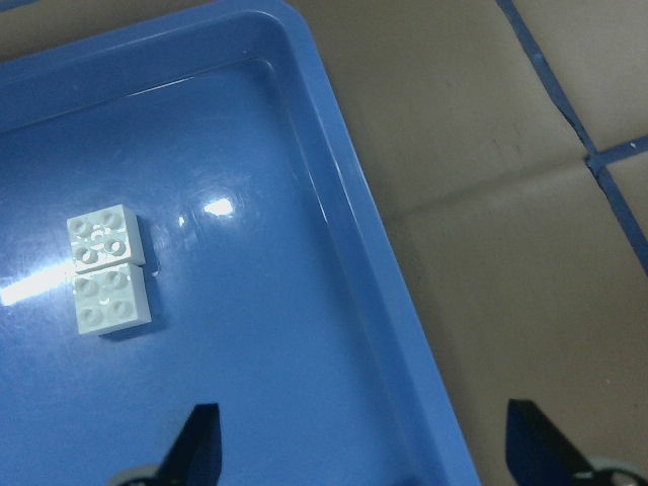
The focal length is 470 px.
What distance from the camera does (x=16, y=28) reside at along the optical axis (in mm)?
315

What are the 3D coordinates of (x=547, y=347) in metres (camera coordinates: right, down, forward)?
(0.122, 0.060, 0.262)

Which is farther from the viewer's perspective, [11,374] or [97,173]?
[97,173]

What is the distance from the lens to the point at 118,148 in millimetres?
291

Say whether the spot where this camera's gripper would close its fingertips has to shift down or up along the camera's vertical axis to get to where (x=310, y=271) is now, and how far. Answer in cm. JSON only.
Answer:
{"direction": "up", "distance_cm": 4.2}

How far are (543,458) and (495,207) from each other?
0.183 meters

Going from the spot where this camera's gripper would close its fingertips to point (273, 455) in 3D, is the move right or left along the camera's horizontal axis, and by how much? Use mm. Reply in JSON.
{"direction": "left", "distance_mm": 41}

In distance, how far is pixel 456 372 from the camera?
0.851 feet

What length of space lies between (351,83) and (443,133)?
6.7 centimetres

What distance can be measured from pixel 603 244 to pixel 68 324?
31.4 centimetres

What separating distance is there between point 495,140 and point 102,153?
0.244 meters

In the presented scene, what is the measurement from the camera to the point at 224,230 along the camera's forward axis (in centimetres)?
27.8

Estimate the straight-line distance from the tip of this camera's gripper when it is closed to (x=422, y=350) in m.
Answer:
0.083

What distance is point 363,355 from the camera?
10.21 inches

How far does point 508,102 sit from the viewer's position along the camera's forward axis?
29.7 cm

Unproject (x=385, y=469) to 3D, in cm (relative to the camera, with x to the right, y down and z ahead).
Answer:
(2.9, 12.1, 24.6)

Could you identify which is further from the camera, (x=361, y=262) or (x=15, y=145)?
(x=15, y=145)

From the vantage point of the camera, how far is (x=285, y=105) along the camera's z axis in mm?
294

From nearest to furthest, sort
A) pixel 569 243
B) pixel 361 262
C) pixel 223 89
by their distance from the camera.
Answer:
pixel 361 262
pixel 569 243
pixel 223 89

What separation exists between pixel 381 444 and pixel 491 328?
89mm

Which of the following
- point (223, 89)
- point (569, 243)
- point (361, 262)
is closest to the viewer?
point (361, 262)

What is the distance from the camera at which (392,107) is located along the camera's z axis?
0.297 m

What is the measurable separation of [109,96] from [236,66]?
0.083 m

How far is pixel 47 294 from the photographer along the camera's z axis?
271 mm

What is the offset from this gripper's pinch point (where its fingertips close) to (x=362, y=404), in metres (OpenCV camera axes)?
(0.007, 0.029, 0.094)

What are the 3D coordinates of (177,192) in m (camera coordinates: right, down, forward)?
(-0.092, -0.029, 0.284)
